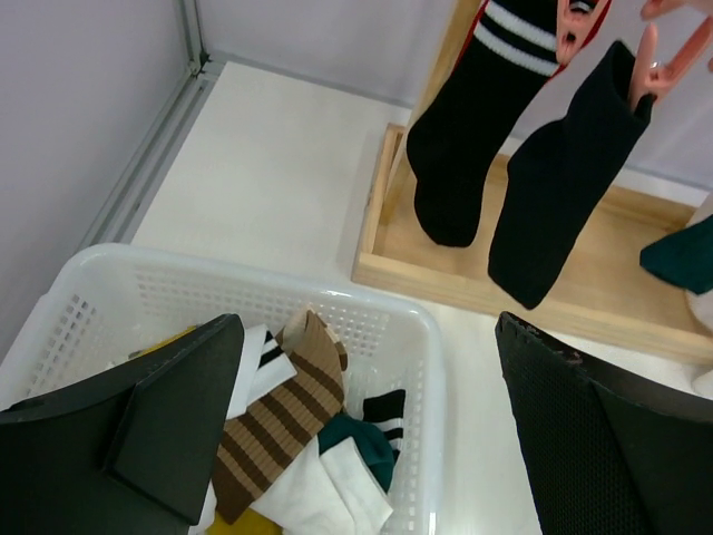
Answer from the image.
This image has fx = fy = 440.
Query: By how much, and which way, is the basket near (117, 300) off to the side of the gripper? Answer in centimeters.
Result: Should be 24.3 cm left.
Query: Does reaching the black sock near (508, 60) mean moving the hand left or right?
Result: The answer is right.
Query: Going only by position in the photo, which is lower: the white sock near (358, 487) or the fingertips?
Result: The white sock near (358, 487) is lower in the photo.
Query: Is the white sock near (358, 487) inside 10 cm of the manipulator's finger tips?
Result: No.
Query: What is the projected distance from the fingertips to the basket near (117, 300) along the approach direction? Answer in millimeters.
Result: 165 mm along the approach axis.
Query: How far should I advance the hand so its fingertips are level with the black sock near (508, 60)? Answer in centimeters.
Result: Close to 24.7 cm.
